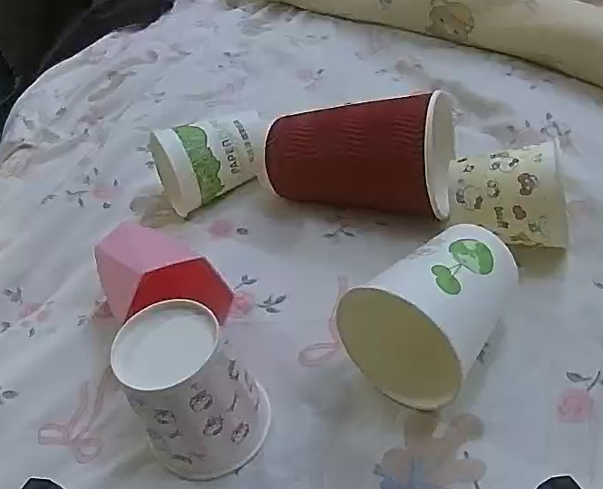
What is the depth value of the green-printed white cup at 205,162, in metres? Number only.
0.406
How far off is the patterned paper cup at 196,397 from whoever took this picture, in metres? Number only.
0.234
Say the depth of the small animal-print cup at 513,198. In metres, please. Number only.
0.307
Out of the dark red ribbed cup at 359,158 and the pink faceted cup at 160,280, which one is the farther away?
dark red ribbed cup
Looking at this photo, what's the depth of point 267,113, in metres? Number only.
0.528
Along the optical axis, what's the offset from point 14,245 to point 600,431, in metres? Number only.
-0.201
